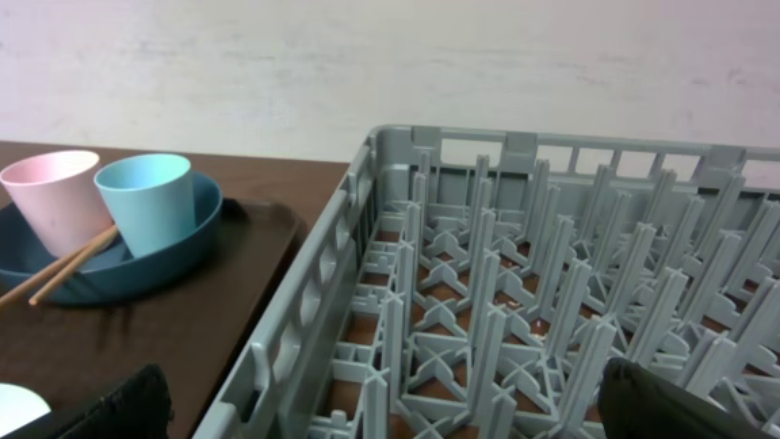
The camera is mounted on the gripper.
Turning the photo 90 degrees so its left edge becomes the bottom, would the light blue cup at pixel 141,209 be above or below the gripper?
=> below
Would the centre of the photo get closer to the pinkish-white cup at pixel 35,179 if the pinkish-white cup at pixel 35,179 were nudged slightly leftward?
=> no
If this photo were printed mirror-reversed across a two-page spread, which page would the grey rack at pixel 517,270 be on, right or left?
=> left
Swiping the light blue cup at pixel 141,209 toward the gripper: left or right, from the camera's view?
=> right
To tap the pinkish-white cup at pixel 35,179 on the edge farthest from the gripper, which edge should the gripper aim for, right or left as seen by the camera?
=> left
